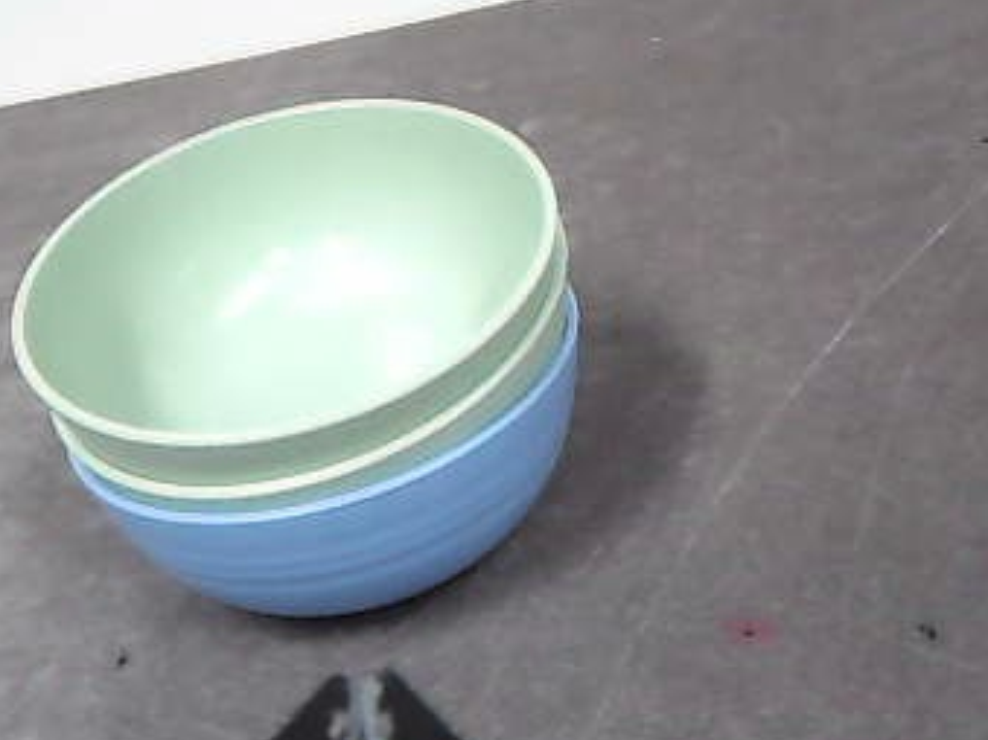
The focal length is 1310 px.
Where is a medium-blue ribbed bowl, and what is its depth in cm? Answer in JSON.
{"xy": [351, 552], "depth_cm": 29.5}
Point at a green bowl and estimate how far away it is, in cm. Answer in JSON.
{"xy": [313, 275], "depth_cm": 37.8}
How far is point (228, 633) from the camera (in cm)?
34.6
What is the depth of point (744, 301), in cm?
41.3
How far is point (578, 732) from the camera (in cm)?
28.7
